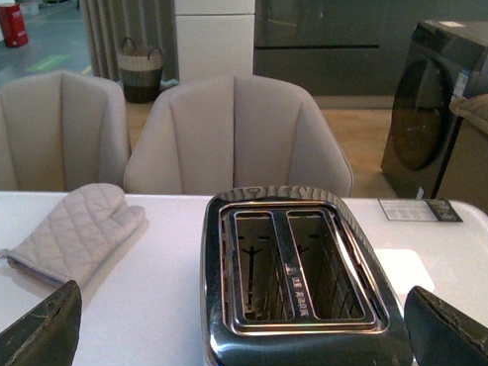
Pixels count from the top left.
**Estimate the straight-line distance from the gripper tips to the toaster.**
0.187 meters

